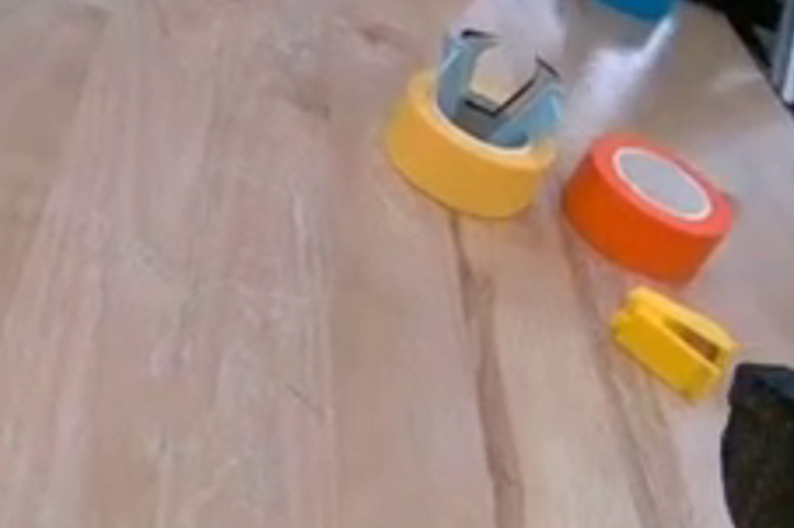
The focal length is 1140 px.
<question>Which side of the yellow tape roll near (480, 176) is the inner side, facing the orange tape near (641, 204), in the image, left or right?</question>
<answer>Right</answer>
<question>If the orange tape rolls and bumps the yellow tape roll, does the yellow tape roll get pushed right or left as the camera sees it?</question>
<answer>Left</answer>
